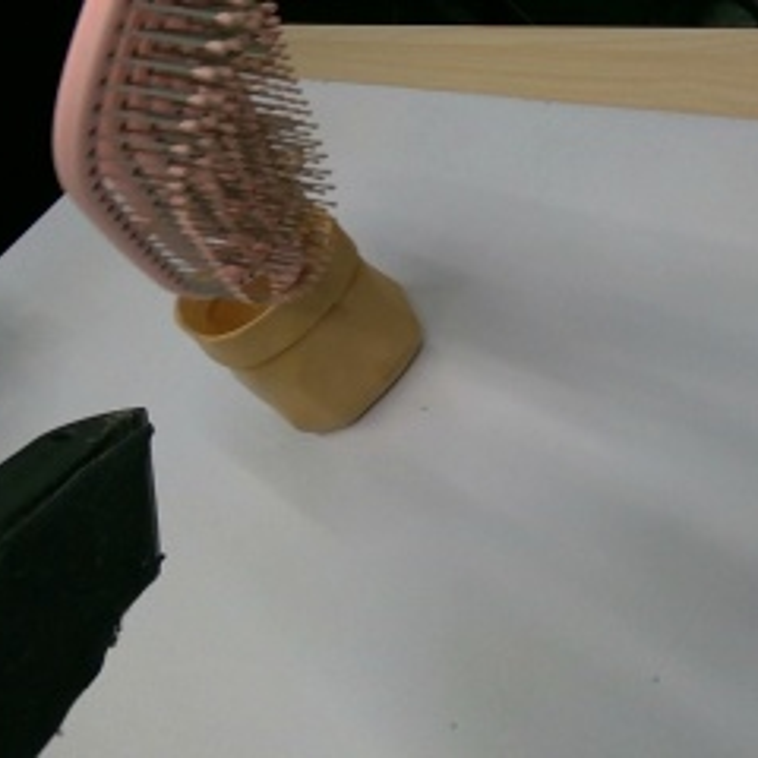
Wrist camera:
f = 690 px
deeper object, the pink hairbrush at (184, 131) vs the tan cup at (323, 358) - the tan cup
